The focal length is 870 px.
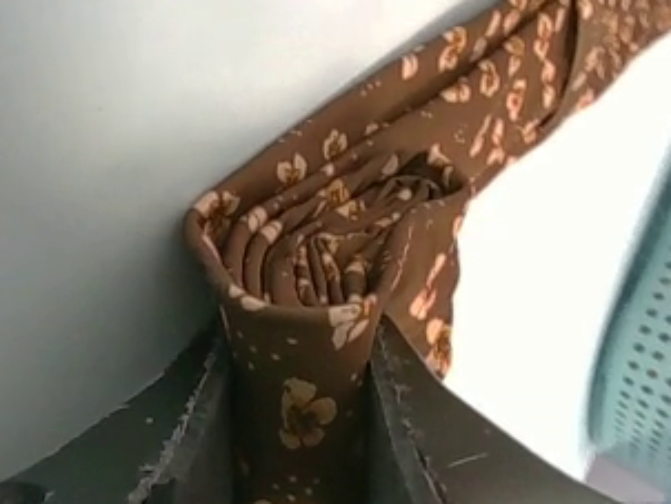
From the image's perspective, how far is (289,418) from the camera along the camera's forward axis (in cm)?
11.9

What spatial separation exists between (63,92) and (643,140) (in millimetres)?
359

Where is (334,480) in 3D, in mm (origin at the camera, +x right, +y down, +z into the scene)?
(0, 33, 124)

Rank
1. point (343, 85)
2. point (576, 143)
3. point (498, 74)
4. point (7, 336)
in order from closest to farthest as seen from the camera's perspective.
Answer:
point (7, 336), point (343, 85), point (498, 74), point (576, 143)

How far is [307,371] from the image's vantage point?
117mm

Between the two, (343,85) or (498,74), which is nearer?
(343,85)

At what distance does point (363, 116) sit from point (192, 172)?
46mm

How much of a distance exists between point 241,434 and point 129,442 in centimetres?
3.4

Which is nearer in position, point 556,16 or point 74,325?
point 74,325

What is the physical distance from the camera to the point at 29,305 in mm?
113

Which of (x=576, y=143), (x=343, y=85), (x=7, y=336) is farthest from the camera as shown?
(x=576, y=143)

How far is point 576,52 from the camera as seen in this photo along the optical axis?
0.25 meters

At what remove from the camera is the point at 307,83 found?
15.7 cm

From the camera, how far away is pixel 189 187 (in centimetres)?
13.6

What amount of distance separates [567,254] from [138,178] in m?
0.26

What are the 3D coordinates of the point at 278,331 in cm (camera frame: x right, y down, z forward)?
(-0.8, 1.1, 11.5)

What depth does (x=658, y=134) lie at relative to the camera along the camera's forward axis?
447 millimetres

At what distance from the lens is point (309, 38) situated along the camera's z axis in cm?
15.4

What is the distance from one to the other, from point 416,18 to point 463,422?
111 millimetres

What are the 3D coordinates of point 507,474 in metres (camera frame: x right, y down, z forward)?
(0.016, 0.021, 0.082)

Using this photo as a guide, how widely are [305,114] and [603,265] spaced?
297 mm

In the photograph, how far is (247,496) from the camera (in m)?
0.13
